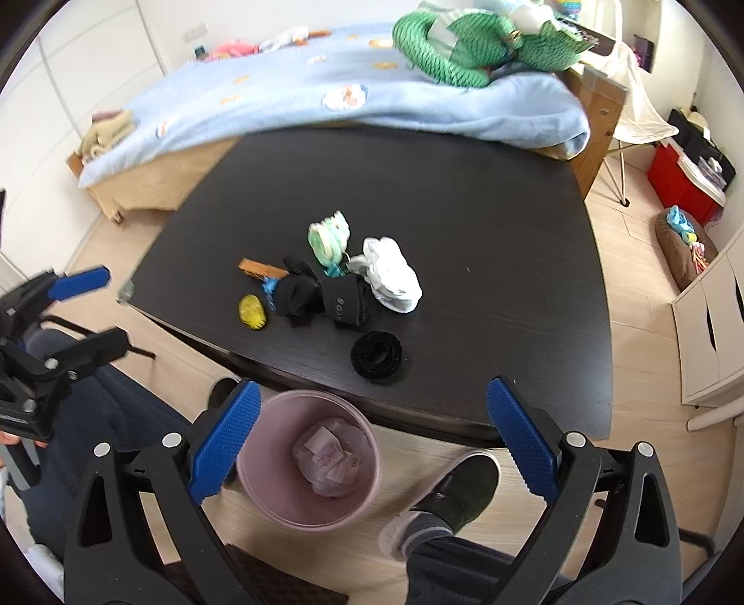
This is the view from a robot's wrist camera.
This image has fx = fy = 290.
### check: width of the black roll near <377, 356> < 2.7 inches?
Yes

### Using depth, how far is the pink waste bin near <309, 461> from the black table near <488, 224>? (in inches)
19.7 inches

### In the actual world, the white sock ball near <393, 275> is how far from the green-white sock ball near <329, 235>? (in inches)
3.0 inches

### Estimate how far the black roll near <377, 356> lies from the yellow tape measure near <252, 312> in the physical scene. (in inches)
4.5 inches

